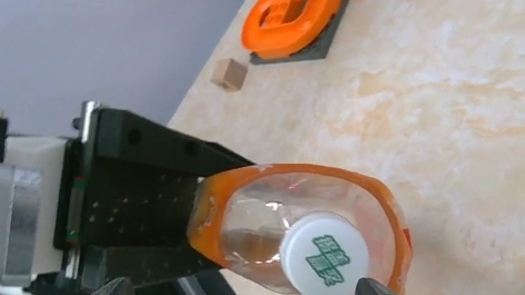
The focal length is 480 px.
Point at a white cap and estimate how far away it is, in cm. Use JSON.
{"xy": [325, 251], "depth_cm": 16.7}
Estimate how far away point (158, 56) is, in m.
0.73
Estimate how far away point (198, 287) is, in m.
0.54
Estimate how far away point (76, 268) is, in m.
0.21
